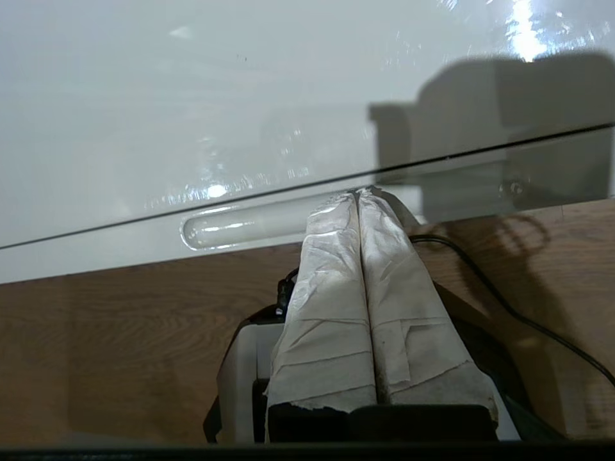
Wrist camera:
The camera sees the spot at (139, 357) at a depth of 116.6cm.
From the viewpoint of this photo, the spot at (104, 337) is 120.4cm away.
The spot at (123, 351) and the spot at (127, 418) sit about 23.8cm from each other.
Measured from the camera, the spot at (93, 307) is 118.9cm away.
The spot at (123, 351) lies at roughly 118.5cm from the camera.
